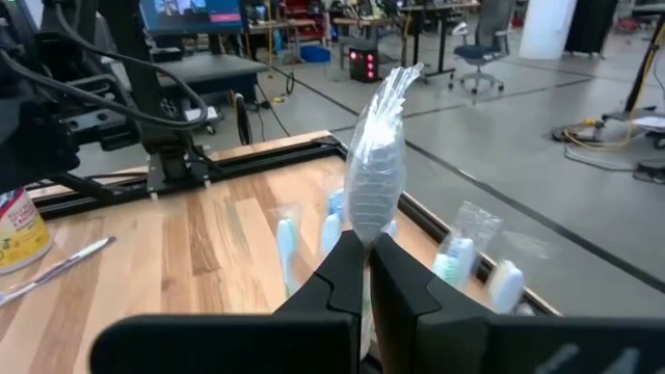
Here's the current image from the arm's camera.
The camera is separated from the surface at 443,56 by 4.91 metres.
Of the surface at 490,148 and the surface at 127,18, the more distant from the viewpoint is the surface at 490,148.
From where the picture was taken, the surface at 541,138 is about 3.06 metres away.
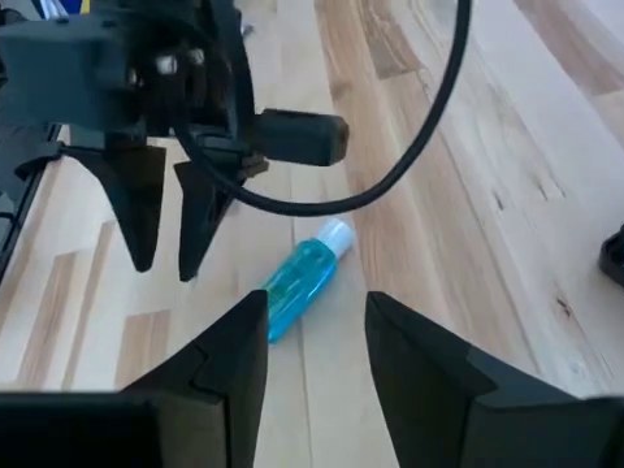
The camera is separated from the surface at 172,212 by 0.35 metres.
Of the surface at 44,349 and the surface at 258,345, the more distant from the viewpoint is the surface at 44,349.
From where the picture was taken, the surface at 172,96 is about 0.16 metres away.
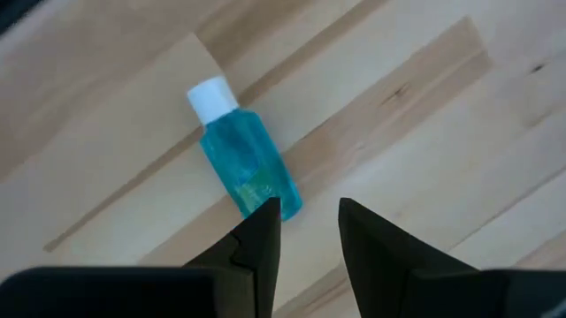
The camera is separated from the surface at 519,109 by 0.18 metres.
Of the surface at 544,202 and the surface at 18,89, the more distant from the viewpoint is the surface at 544,202.
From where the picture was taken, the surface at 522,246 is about 0.21 metres away.
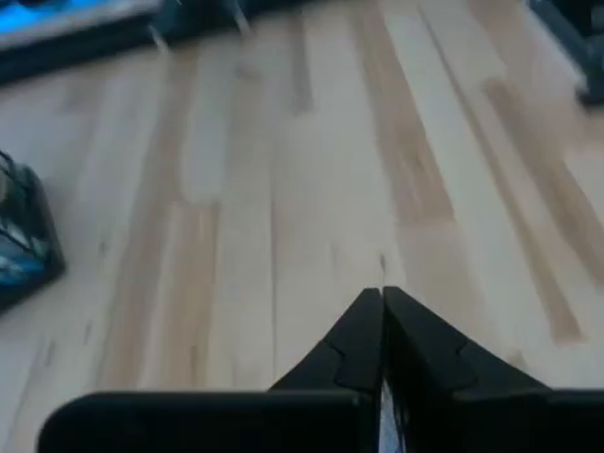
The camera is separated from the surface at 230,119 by 0.42 metres.
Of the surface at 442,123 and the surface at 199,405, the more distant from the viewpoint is the surface at 442,123.
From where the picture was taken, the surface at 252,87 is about 0.45 metres away.
